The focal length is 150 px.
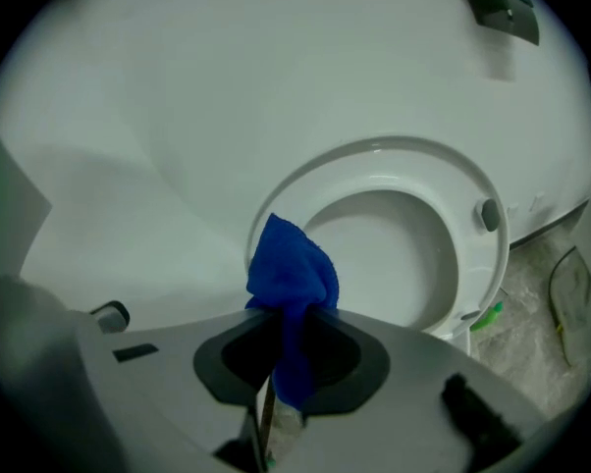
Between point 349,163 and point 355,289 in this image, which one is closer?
point 349,163

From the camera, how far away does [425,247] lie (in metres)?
0.14

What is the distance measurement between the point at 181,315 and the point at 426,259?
2.214ft

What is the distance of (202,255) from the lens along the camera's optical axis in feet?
1.78

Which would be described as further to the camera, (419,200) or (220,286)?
(220,286)

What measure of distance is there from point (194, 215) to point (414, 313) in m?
0.72

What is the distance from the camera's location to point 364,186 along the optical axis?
11.0 centimetres

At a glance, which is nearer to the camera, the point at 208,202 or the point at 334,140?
the point at 334,140

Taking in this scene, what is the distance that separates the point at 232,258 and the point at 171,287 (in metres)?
0.28

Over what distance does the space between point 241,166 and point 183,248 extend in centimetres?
37.7

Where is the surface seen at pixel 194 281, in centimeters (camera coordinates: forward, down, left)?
(49.7, 17.6, 38.7)

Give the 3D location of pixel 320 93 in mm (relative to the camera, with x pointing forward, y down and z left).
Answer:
(235, -300, -54)

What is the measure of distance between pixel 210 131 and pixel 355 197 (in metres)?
0.42

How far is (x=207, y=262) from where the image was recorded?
0.56 m

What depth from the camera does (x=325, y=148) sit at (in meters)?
0.32

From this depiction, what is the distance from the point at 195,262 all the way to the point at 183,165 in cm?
36.2

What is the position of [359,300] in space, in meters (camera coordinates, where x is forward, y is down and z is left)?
(0.215, 0.102, -0.101)

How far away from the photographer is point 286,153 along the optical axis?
1.133 ft

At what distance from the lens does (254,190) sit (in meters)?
0.44

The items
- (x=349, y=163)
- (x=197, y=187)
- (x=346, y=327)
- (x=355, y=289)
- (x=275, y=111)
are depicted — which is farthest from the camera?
(x=197, y=187)

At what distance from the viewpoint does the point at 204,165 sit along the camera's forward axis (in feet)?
1.28

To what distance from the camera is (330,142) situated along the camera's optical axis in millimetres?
310

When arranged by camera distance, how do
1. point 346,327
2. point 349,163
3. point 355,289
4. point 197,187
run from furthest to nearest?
point 197,187, point 355,289, point 349,163, point 346,327
